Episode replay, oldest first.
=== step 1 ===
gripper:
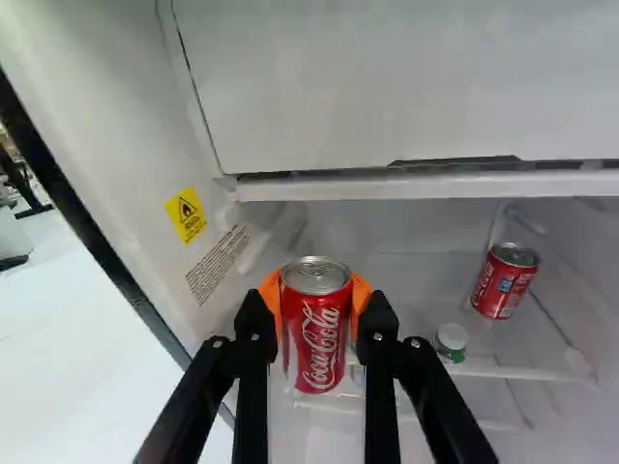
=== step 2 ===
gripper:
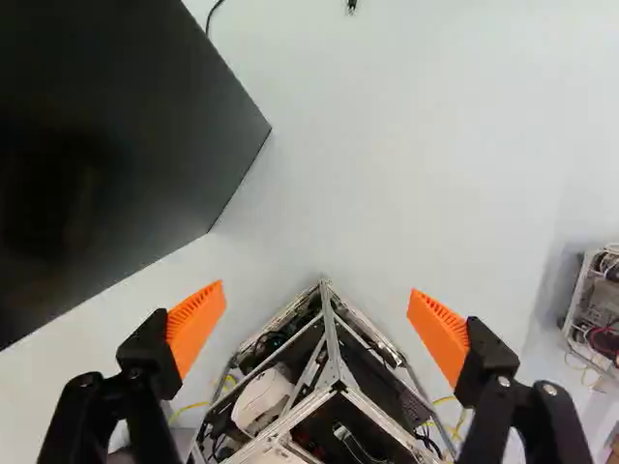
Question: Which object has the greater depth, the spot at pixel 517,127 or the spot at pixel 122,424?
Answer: The spot at pixel 122,424

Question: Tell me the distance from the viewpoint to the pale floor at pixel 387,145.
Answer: 85.1 centimeters

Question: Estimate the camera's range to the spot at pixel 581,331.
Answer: 102.1 centimeters

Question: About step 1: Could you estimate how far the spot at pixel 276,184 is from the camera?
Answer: 18.4 centimeters

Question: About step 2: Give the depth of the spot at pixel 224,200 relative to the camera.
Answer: 79.6 centimeters

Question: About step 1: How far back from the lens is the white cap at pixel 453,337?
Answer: 34.4 centimeters

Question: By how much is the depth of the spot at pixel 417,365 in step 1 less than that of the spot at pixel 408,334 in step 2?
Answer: 92.1 centimeters

